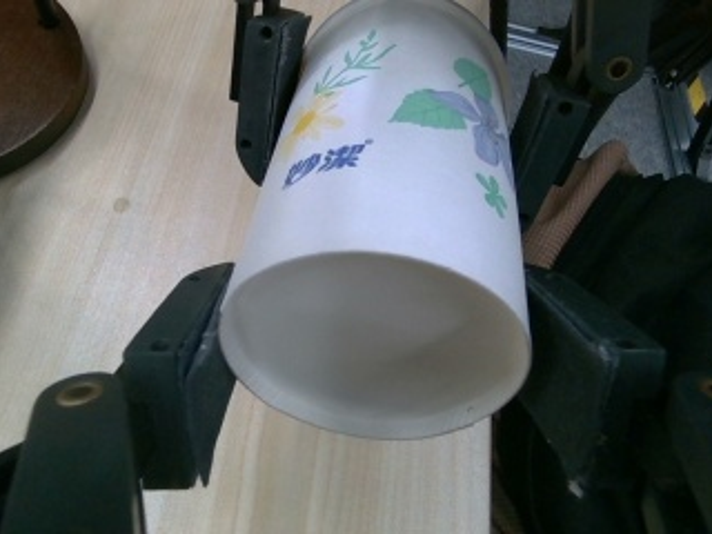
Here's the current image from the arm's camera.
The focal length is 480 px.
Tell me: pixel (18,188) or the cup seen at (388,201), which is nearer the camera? the cup seen at (388,201)
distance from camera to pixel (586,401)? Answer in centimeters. 6.7 centimeters
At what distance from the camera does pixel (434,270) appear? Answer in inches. 2.4 inches
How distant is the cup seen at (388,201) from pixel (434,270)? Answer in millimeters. 11 millimeters
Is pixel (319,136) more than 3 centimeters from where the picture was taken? yes
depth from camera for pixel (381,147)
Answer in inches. 2.9 inches
